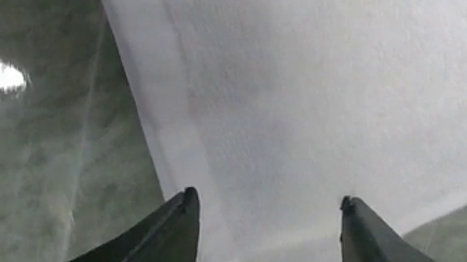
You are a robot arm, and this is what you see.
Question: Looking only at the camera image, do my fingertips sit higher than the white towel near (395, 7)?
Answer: No.

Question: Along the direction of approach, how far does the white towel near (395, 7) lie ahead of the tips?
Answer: 0.085 m forward.

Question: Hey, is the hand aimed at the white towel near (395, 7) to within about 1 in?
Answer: No.

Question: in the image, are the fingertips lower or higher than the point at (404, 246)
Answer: Higher.

